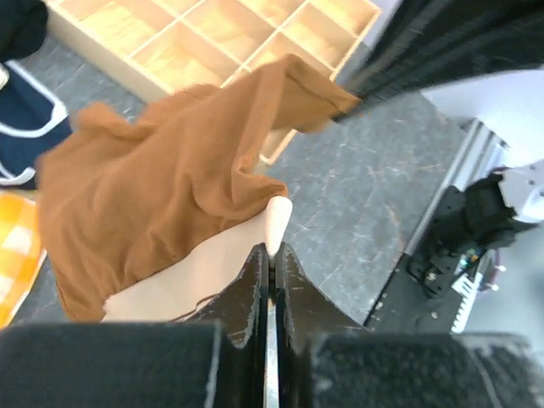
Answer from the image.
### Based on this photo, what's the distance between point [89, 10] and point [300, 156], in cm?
Just about 35.6 cm.

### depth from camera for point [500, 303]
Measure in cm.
It's roughly 60.5 cm from the lens.

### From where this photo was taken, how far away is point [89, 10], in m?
The depth is 0.540 m.

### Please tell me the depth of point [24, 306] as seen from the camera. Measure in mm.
I'd estimate 387 mm.

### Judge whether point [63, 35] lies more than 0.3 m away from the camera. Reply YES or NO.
YES

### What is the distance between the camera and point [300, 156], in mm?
Point [300, 156] sits about 583 mm away.

